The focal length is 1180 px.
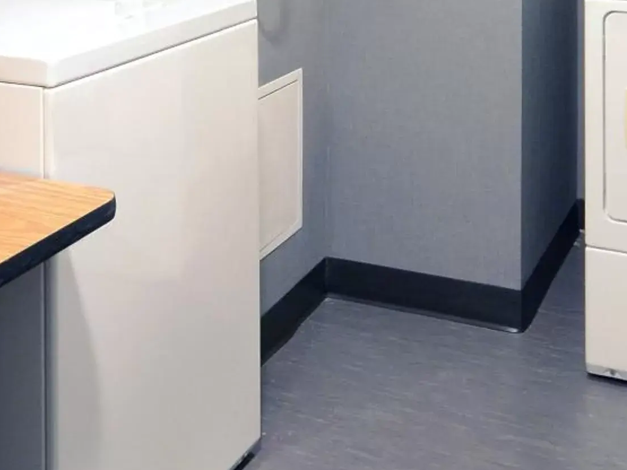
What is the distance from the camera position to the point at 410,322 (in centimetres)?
323

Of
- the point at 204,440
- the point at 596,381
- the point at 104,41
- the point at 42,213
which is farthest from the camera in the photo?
the point at 596,381

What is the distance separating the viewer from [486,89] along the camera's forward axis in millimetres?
3074

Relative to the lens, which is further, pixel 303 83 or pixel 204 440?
pixel 303 83

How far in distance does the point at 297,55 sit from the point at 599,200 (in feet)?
2.74

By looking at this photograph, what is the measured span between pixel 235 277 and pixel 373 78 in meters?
1.06

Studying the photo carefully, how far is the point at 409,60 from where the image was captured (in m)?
3.14

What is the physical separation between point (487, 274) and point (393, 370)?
435 millimetres

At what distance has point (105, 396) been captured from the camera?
74.7 inches

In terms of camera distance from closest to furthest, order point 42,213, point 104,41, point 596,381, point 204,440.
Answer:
point 42,213 < point 104,41 < point 204,440 < point 596,381

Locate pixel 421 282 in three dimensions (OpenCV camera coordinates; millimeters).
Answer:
(296, 128, 3265)

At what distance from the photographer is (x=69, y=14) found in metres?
2.08

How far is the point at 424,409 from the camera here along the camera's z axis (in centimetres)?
274

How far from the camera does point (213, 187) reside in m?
2.19

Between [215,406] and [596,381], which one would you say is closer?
[215,406]

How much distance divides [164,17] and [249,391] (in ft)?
2.70

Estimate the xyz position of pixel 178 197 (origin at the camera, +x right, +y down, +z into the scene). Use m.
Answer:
(-0.24, -0.07, 2.06)

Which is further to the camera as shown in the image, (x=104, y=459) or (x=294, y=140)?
(x=294, y=140)

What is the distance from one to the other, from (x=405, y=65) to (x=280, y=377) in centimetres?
91

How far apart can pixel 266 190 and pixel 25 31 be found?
1088mm

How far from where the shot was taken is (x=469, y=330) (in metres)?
3.19

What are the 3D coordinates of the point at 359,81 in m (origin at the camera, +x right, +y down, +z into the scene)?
(0.13, -0.42, 3.21)

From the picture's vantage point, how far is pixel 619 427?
267 cm
